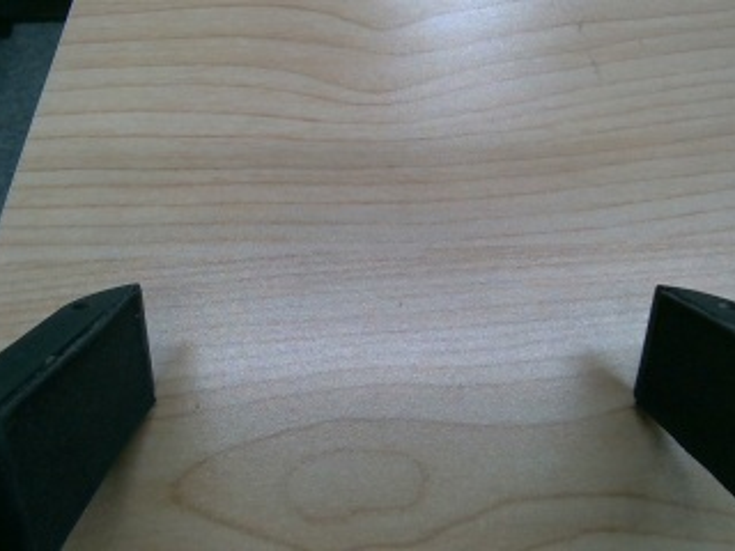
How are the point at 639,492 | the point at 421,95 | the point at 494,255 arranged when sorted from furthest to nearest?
the point at 421,95, the point at 494,255, the point at 639,492

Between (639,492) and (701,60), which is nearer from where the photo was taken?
(639,492)

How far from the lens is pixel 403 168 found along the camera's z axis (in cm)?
12.0

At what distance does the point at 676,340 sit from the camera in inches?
3.08

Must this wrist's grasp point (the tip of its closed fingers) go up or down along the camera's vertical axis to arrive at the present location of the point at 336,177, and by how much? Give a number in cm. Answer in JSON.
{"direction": "up", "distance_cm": 3.1}

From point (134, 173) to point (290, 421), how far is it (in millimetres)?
71

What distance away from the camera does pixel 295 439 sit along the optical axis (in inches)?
3.63

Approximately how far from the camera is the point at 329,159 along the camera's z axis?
0.121m

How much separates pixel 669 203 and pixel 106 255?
129 millimetres

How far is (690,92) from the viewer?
134 millimetres

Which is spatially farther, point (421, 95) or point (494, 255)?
point (421, 95)

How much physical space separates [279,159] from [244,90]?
0.025 m

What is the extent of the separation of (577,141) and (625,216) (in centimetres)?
2.3

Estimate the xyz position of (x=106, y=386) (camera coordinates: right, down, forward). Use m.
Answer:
(-0.038, 0.016, 0.070)

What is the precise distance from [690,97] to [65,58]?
16.9 centimetres

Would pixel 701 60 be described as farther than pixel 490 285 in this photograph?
Yes

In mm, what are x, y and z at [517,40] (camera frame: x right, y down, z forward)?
(42, -66, 141)

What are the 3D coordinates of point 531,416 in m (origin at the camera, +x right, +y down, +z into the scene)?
(0.031, 0.027, 0.095)

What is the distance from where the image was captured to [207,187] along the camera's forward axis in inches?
4.58

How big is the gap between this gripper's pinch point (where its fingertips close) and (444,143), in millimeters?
44

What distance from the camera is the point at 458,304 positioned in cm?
10.5

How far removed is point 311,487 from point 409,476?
1.8 centimetres

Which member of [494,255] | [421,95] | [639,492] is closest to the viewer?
[639,492]

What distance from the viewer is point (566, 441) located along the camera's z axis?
0.094 m

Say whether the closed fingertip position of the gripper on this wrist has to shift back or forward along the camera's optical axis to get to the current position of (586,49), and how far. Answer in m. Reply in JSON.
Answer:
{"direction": "forward", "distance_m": 0.027}

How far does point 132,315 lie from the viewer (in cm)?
7.7

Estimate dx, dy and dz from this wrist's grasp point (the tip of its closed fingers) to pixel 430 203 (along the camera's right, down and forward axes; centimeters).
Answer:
(0.9, -2.4, 0.2)
